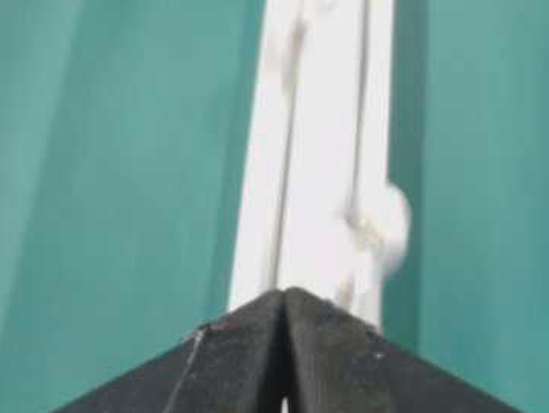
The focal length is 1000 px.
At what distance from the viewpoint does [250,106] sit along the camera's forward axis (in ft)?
1.536

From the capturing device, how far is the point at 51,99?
459mm

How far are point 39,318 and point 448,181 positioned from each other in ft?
0.638

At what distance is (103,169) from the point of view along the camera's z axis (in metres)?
0.443

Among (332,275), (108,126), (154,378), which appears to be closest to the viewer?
(154,378)

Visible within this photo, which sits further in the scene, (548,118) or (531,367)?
(548,118)

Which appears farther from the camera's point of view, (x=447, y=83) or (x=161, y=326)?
(x=447, y=83)

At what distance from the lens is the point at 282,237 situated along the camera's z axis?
405 mm

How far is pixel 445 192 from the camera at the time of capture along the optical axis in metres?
0.459

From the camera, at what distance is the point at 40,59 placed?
469 millimetres

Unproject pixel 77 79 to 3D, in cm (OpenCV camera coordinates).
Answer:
(-9.1, -5.9, 46.6)

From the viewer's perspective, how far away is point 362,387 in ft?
0.321

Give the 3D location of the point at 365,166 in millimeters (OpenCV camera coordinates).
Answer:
(39, -17, 427)

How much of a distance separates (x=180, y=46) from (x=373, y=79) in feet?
0.314

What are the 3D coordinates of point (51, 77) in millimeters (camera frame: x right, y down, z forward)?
(-103, -59, 465)

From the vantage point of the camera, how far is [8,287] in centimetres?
40.9

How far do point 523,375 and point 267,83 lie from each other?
17.0cm

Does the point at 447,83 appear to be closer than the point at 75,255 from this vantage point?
No

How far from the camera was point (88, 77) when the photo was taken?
46.7 centimetres

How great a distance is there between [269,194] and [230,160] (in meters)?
0.045

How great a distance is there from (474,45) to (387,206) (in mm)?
166

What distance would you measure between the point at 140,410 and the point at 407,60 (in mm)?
421

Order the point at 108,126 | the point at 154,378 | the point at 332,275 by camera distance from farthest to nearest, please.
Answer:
the point at 108,126
the point at 332,275
the point at 154,378
